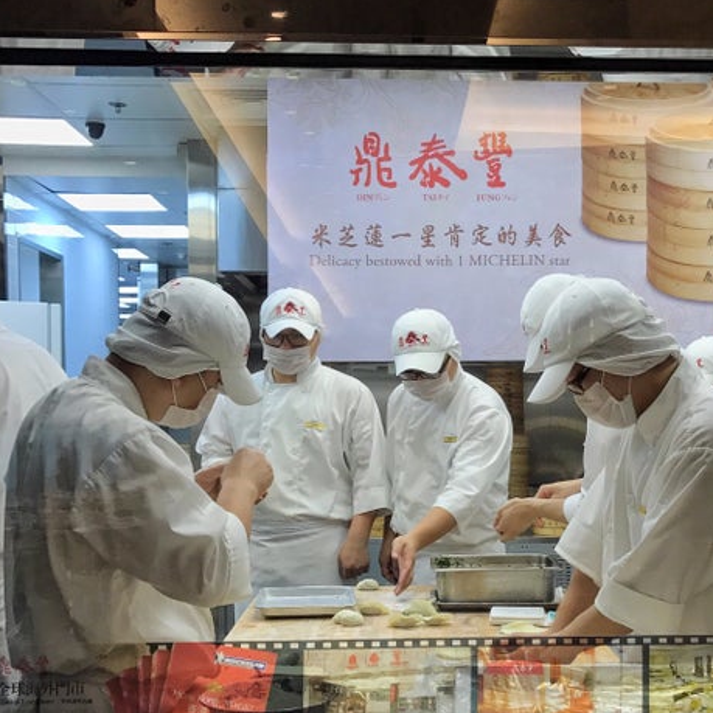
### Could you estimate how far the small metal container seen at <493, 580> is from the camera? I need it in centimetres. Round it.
379 cm.

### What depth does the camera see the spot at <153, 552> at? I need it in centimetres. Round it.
364 cm.

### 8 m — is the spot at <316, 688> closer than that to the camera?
Yes.

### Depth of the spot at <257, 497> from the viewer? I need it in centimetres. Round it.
377 cm.

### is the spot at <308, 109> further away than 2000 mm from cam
Yes.

